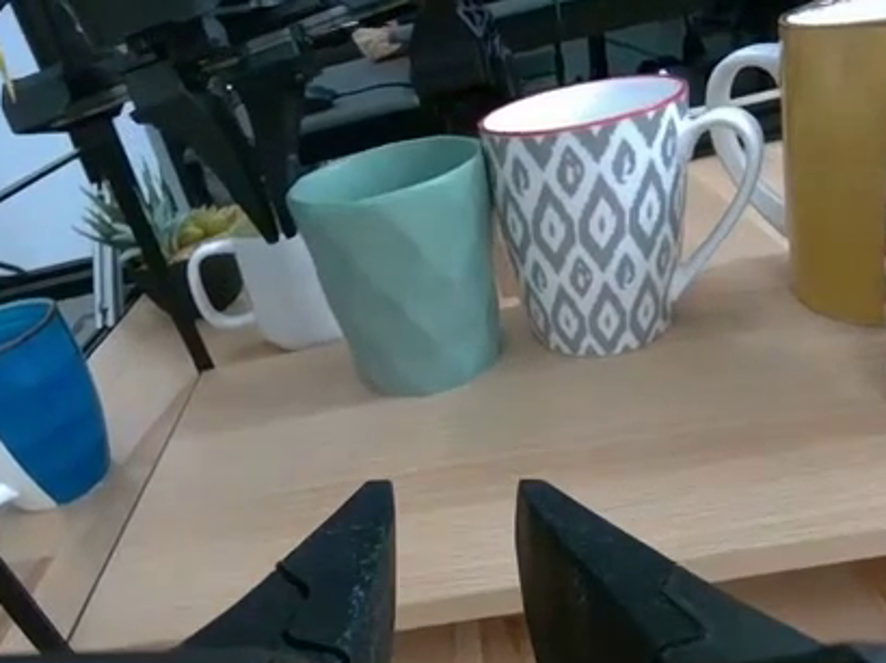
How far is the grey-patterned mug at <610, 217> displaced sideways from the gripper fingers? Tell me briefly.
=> 7.4 cm right, approximately.
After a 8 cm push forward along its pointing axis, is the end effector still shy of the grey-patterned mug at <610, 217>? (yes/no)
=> Yes
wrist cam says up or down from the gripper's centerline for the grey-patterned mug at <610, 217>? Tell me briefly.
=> I'd say up.
